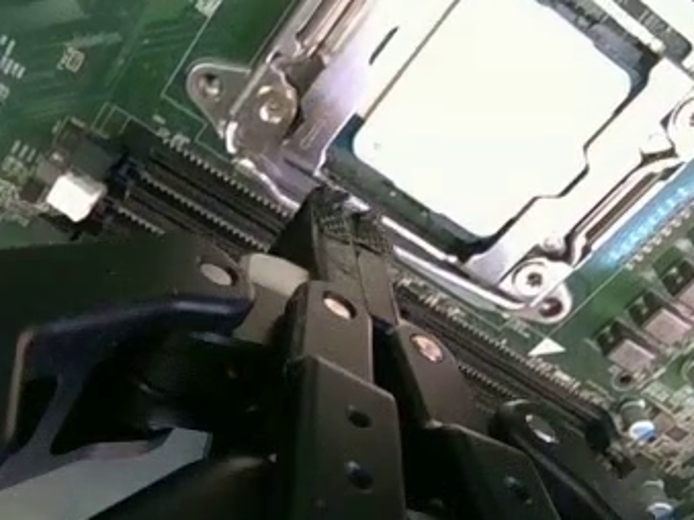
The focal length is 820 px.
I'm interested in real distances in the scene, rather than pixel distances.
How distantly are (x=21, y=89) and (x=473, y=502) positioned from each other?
0.410ft

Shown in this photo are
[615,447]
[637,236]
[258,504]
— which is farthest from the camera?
[615,447]

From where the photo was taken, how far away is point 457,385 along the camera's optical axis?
0.393 ft

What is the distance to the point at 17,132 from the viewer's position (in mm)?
167

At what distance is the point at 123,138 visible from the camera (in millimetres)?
165

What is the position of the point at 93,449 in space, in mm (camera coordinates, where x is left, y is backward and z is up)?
(32, -100, -24)

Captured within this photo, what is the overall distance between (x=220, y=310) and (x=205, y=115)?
0.236ft

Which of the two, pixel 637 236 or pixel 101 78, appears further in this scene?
pixel 637 236

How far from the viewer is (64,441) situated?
0.317ft

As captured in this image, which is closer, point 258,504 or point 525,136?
point 258,504

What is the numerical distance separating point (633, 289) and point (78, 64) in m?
0.133

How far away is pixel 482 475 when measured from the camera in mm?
92

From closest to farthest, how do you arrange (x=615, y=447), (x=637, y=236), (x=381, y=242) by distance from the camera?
(x=381, y=242) → (x=637, y=236) → (x=615, y=447)

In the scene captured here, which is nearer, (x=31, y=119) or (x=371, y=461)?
(x=371, y=461)

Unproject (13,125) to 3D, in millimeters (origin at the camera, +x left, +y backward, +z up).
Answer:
(70, -166, 28)

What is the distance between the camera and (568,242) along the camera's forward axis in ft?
0.600

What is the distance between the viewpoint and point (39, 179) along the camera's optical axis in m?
0.172

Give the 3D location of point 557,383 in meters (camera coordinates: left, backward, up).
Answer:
(-0.052, -0.207, -0.031)

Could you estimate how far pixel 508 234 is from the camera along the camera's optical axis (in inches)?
6.99

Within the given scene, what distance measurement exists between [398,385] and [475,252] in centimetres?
7.2

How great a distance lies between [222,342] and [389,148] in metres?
0.072

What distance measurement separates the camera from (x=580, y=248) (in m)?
0.182
